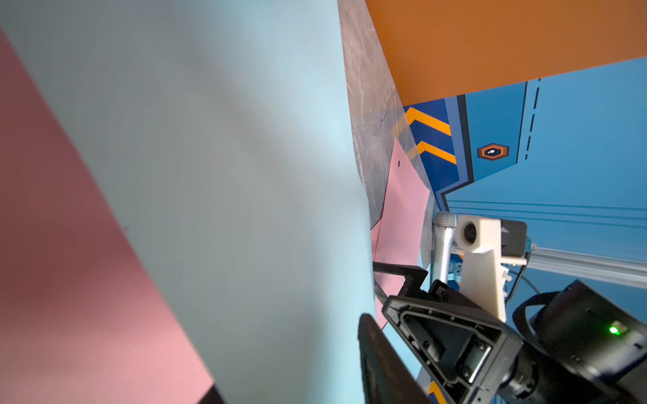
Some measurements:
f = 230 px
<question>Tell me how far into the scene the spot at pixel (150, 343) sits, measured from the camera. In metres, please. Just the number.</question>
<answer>0.10</answer>
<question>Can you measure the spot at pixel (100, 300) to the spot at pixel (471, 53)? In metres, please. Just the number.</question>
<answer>0.38</answer>
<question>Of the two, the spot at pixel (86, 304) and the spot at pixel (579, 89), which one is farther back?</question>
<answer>spot at pixel (579, 89)</answer>
